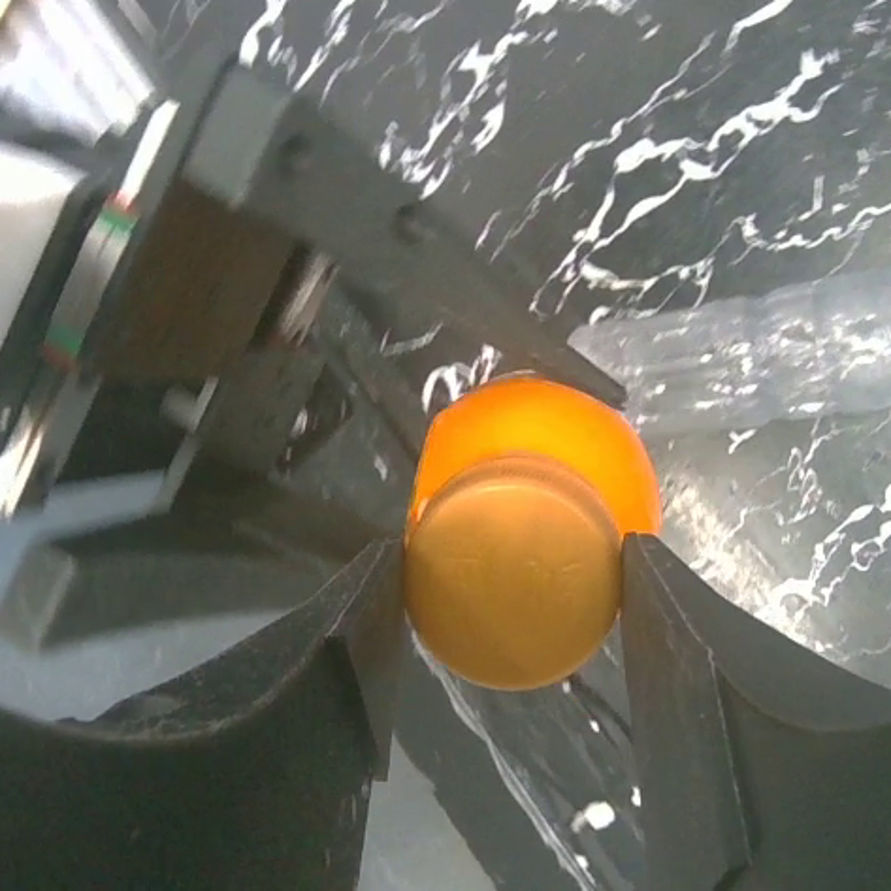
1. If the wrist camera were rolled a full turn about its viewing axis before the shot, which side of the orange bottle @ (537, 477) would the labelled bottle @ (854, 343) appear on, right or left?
right
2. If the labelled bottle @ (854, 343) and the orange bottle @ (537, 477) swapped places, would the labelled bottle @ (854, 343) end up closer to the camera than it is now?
yes
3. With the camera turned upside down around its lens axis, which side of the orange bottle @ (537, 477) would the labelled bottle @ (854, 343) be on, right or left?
left
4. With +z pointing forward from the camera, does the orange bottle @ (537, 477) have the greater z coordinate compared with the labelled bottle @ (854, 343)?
no
